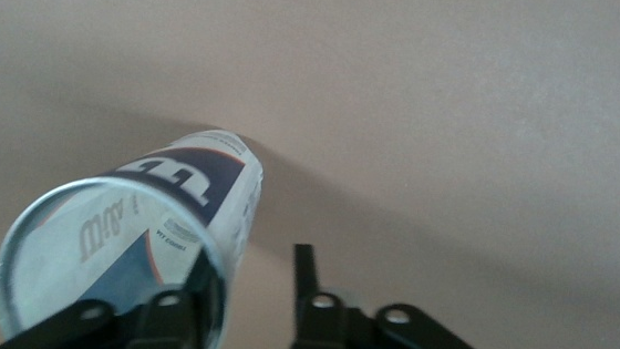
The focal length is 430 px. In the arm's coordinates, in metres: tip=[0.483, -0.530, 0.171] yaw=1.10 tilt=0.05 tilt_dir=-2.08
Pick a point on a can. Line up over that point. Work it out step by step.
Can: at (128, 232)
Where the gripper would land: (281, 183)
Gap right in the image ≈ -0.065 m
Gap up in the image ≈ 0.008 m (measured in the arm's xy plane; from this camera angle, the point appears below the landing spot)
Image right, in the arm's axes = (cos(yaw), sin(yaw)) = (cos(1.10), sin(1.10)) = (0.454, 0.891)
Image up, in the arm's axes = (-sin(yaw), cos(yaw)) = (-0.891, 0.454)
Move = gap right · image right + gap up · image up = -0.065 · (0.454, 0.891) + 0.008 · (-0.891, 0.454) = (-0.037, -0.054) m
Goal = tip + move = (0.483, -0.530) + (-0.037, -0.054) = (0.446, -0.584) m
Distance to move = √((-0.037)² + (-0.054)²) = 0.065 m
Lined up already (within 0.02 m)? 0.065 ≥ 0.02, so no
